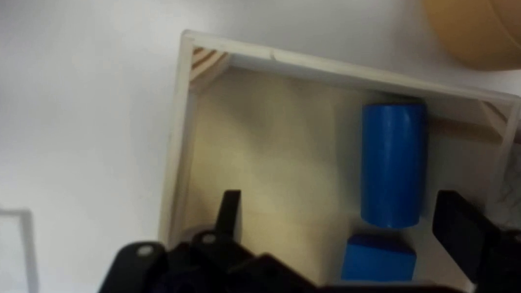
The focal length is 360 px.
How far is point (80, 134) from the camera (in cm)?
18.0
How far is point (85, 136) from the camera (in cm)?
18.0
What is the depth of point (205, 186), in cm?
19.2
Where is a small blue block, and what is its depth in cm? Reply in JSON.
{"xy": [378, 260], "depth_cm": 19.2}
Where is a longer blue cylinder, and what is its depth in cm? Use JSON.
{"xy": [392, 166], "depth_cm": 17.6}
